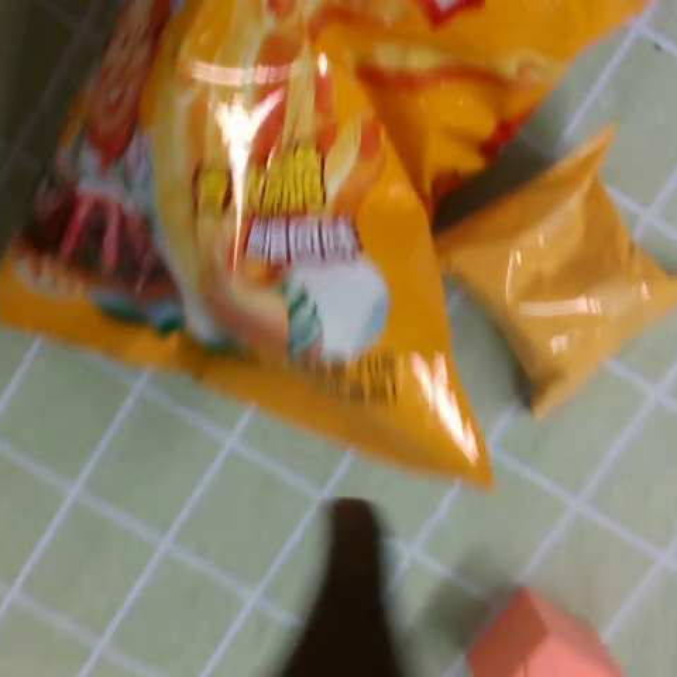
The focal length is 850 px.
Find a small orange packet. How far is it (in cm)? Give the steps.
Position in the image: (554, 291)
Edge pixels: (521, 188), (618, 348)
Size in pixels = sqrt((618 - 521)^2 + (348 - 188)^2) = 187 px
Real size ≈ 6.0 cm
Depth = focal length * real size / size in pixels = 850 * 6.0 / 187 = 27.3 cm
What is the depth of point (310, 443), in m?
0.308
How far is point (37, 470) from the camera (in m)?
0.318
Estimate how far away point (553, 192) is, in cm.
25.8
